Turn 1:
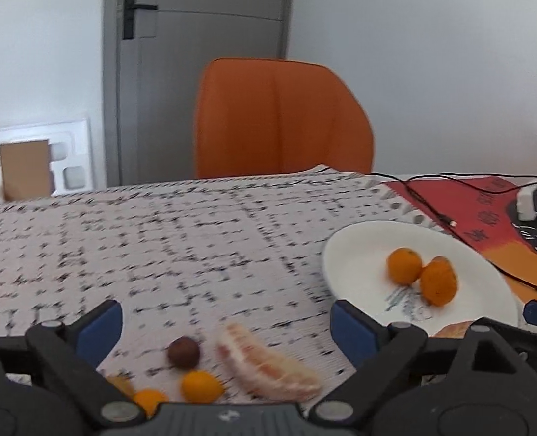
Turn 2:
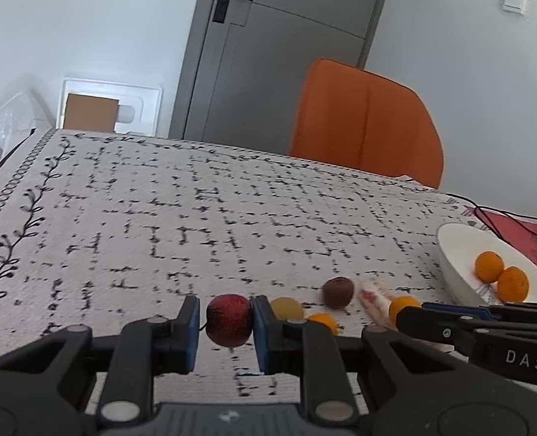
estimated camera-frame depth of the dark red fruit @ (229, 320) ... 13.2 cm
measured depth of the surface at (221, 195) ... 37.3 cm
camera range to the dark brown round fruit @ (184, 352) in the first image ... 23.5 cm
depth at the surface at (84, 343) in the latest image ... 8.2 cm
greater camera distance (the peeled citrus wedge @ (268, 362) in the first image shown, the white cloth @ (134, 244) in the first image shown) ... the white cloth
